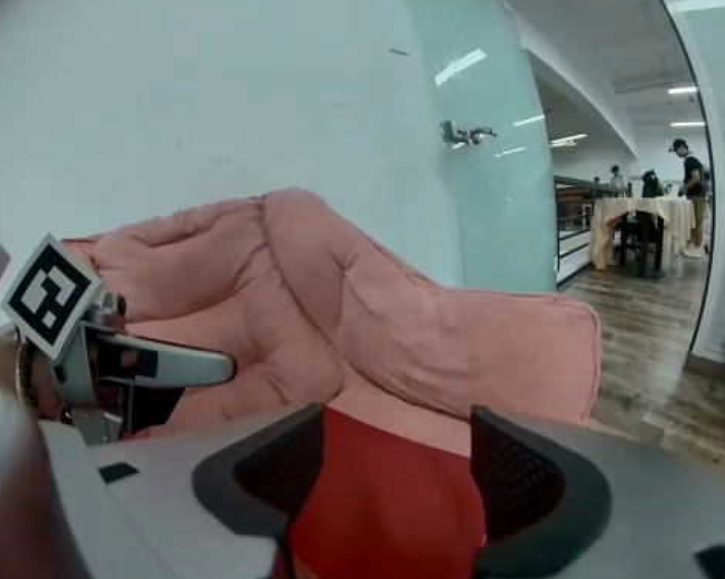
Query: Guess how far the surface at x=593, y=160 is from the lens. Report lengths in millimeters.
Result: Maybe 2135 millimeters.
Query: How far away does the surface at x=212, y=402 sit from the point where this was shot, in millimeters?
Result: I'd say 325 millimeters.
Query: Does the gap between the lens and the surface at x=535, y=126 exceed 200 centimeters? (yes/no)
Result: No.
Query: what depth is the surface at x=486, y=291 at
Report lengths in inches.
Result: 10 inches or so.
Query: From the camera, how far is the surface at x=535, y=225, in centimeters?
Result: Roughly 94 centimeters.
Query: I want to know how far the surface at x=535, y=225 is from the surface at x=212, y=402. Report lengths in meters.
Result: The distance is about 1.36 meters.
